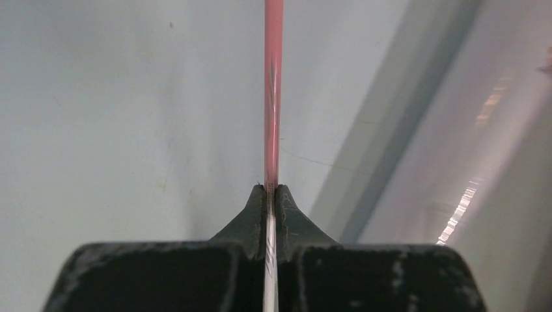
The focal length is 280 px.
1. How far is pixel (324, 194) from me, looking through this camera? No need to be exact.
25 cm
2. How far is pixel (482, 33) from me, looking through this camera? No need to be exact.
23 cm
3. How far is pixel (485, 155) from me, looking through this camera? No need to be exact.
25 cm
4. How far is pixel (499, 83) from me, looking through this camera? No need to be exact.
24 cm
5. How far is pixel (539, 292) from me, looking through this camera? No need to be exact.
30 cm
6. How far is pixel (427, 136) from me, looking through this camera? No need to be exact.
25 cm
